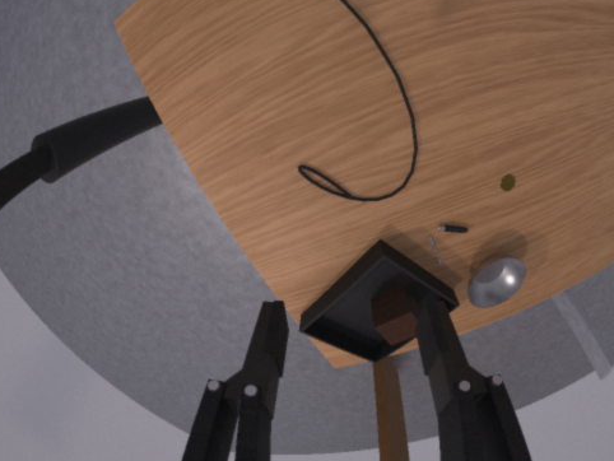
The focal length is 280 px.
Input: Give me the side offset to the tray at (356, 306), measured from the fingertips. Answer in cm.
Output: right 2.7
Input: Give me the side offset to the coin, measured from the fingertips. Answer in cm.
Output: right 22.3
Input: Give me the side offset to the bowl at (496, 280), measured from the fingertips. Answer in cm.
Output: right 26.3
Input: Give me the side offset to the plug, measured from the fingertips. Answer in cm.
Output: right 15.1
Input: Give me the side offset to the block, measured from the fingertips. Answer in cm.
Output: right 7.8
